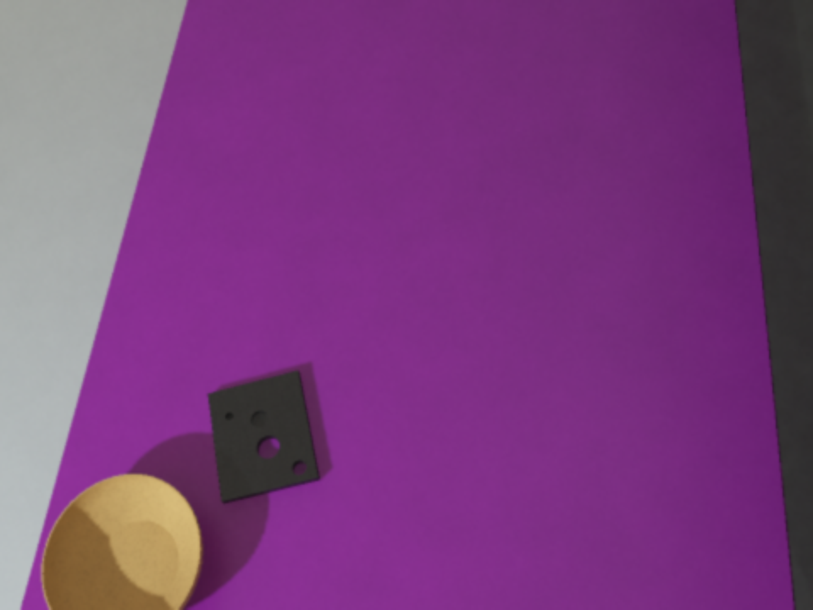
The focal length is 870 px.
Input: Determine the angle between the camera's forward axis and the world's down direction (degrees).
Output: about 28 degrees
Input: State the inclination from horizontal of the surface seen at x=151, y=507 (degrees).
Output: about 31 degrees
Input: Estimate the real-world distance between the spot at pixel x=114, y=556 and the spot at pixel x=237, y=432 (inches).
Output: about 6 inches
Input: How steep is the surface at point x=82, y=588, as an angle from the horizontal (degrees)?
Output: about 31 degrees
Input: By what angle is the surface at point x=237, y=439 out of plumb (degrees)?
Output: about 90 degrees
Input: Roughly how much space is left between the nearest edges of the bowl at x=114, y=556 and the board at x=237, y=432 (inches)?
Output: about 1 inch
